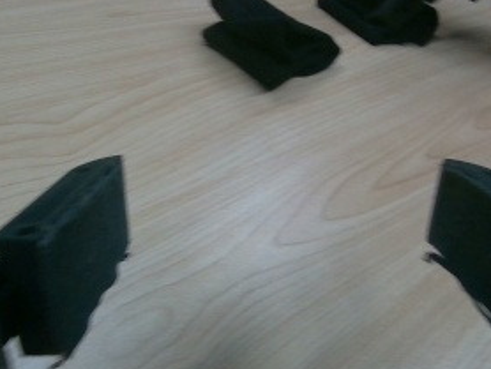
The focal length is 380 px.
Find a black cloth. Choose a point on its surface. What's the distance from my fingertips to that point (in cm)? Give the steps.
Where the fingertips would meet: pixel (276, 191), depth ~ 11.4 cm
Black cloth: pixel (276, 46), depth ~ 22.7 cm
Ahead = object depth - fingertip depth = 22.7 - 11.4 = 11.3 cm
Right of the fingertips ~ 1.0 cm
Down from the fingertips ~ -7.8 cm
Total distance = sqrt(ahead**2 + right**2 + down**2) = sqrt(11.3**2 + 1.0**2 + (-7.8)**2) = 13.8 cm
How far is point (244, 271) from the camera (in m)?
0.156
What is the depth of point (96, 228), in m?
0.079
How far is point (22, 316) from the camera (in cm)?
6.5
